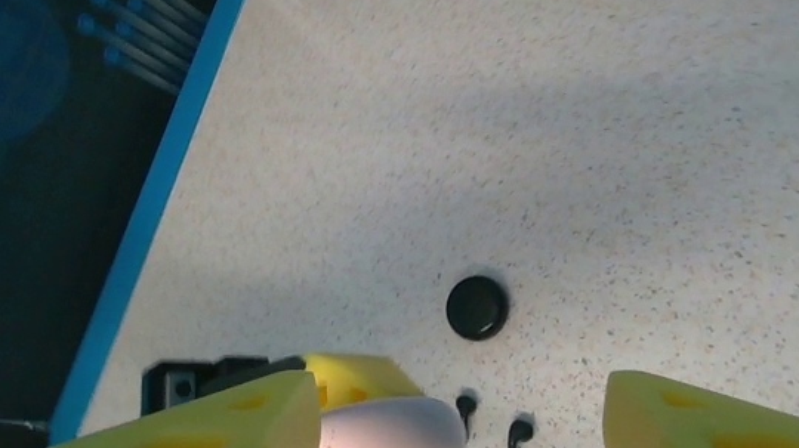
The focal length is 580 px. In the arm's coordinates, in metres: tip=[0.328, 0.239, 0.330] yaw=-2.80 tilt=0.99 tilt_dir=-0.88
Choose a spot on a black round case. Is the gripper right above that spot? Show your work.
Black round case: pixel (478, 308)
Going straight down, the gripper lands at: (703, 439)
Offset right in the picture: about -0.138 m
Offset up in the picture: about 0.092 m
Picture right, in the arm's axes = (cos(yaw), sin(yaw)) = (cos(-2.80), sin(-2.80)) = (-0.942, -0.335)
Picture up, in the arm's axes = (-sin(yaw), cos(yaw)) = (0.335, -0.942)
Move = offset right * picture right + offset up * picture up = -0.138 * (-0.942, -0.335) + 0.092 * (0.335, -0.942) = (0.161, -0.040) m
Goal = tip + move = (0.328, 0.239) + (0.161, -0.040) = (0.489, 0.199) m
Length of the move = sqrt(0.161^2 + (-0.040)^2) = 0.166 m
Lined up (within 0.02 m)? 0.166 >= 0.02, so no
